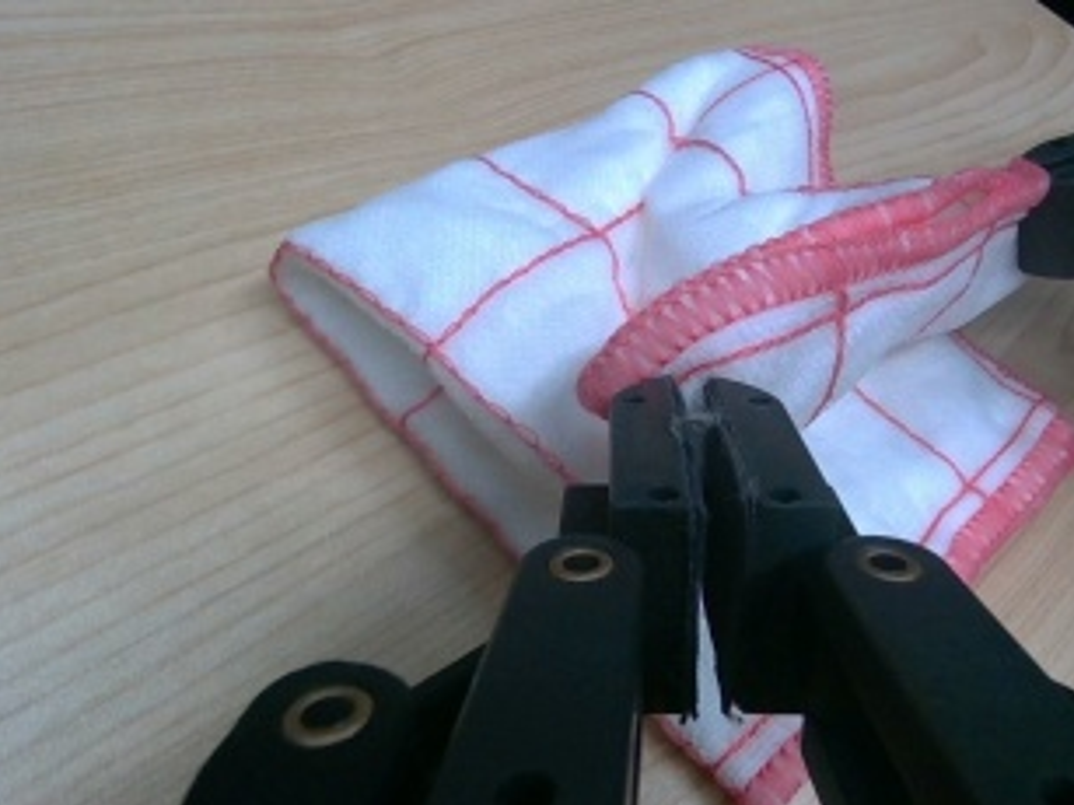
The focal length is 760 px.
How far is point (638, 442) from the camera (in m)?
0.089
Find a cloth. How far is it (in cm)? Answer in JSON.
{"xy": [652, 243], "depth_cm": 15.7}
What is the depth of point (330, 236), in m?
0.145
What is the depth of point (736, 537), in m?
0.079
